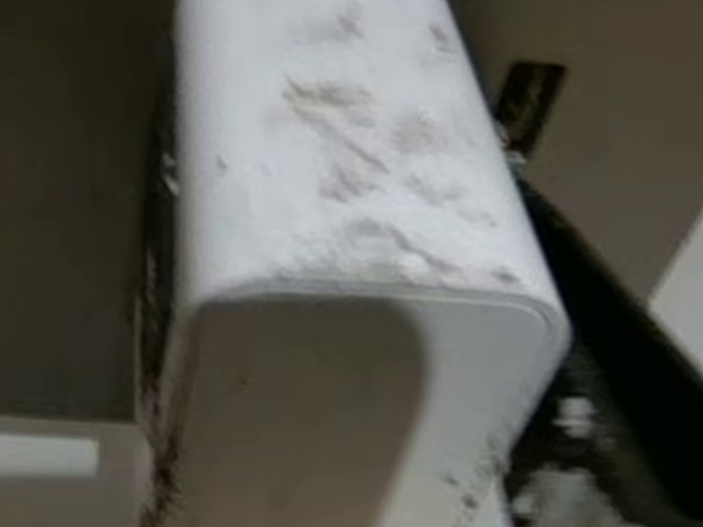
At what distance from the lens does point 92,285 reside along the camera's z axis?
13.4cm

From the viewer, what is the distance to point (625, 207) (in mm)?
138

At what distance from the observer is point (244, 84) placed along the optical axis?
9.3cm

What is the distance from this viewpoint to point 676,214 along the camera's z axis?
141 mm

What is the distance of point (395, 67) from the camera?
3.86 inches

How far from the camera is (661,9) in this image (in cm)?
11.9

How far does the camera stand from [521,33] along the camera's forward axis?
0.388 ft
